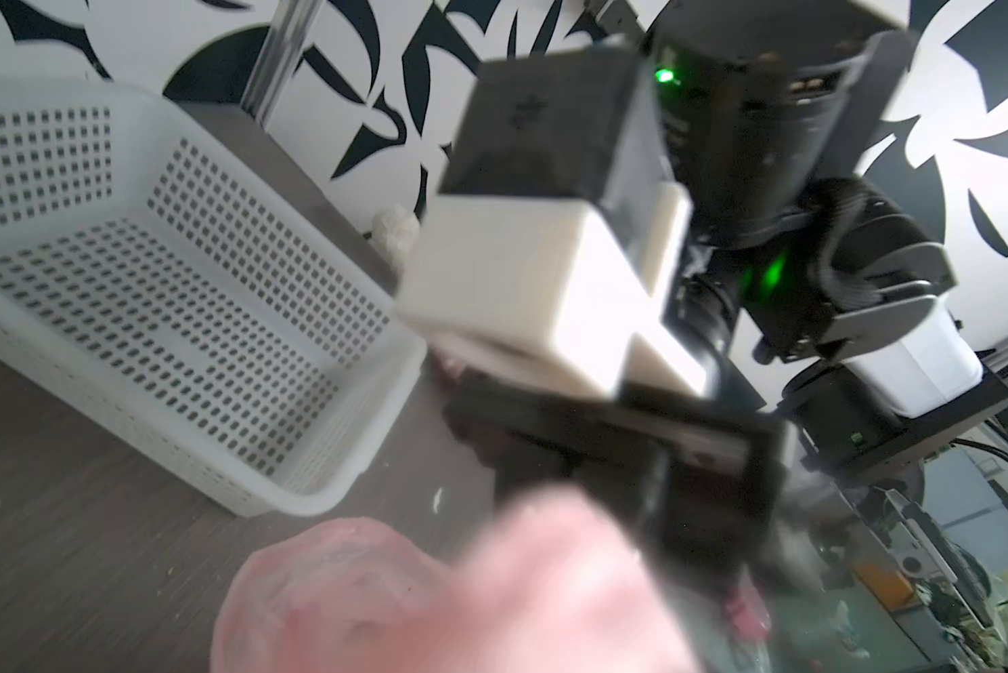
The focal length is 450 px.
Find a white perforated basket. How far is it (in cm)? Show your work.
Location: (49, 210)
Edges: (37, 382), (202, 130)
Size in pixels = √((202 - 37)² + (382 - 130)²) = 301 px
Real size ≈ 26.1 cm
Distance = focal length × real size / size in pixels = 450 × 26.1 / 301 = 39.0 cm
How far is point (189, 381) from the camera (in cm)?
40.7
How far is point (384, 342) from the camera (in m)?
0.52
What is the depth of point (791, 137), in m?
0.12
